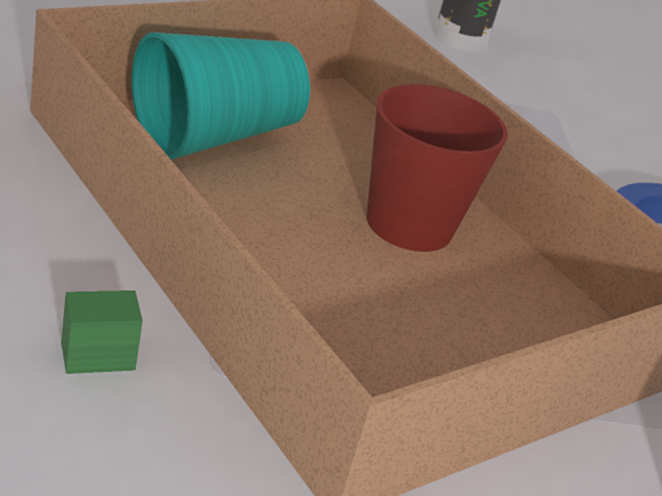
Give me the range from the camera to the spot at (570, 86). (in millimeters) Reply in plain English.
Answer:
The picture puts the spot at (570, 86) at a depth of 967 mm.
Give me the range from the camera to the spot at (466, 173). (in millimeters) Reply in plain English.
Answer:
The picture puts the spot at (466, 173) at a depth of 653 mm.
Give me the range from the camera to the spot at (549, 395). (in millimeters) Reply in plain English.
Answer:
The picture puts the spot at (549, 395) at a depth of 554 mm.
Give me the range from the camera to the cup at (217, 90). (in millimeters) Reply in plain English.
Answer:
The picture puts the cup at (217, 90) at a depth of 682 mm.
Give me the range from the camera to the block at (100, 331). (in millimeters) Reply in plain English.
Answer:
The picture puts the block at (100, 331) at a depth of 536 mm.
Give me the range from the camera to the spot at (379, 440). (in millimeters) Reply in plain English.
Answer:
The picture puts the spot at (379, 440) at a depth of 484 mm.
